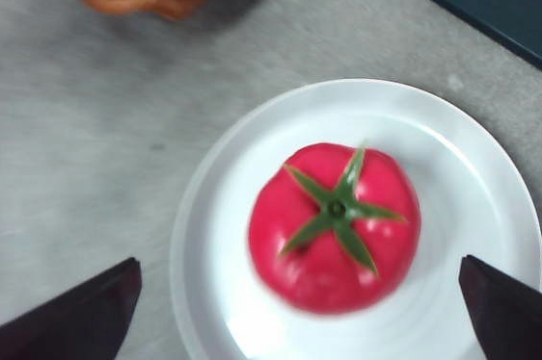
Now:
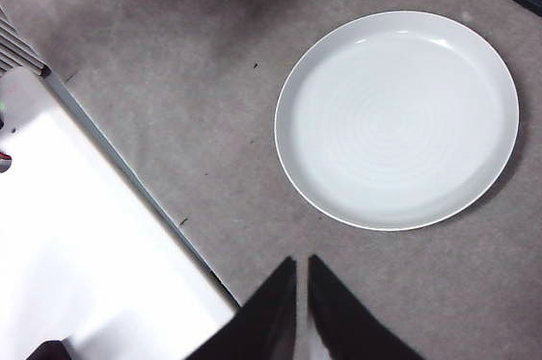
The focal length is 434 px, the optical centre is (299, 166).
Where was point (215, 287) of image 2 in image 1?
out of view
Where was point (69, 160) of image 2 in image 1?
out of view
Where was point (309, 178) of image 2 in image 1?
[231, 338]
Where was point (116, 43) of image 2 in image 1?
out of view
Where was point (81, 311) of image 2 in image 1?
out of view
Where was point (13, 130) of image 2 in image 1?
out of view
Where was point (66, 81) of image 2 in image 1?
out of view
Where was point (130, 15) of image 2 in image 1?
out of view
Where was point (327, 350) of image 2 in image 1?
on the gripper
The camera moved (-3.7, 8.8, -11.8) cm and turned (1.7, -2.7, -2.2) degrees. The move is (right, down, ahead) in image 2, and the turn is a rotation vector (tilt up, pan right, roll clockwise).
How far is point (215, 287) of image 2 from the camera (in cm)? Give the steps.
In image 1: out of view, so can't triangulate
Depth ~ 35.2 cm
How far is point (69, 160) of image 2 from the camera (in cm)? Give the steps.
In image 1: out of view, so can't triangulate
Depth ~ 42.9 cm
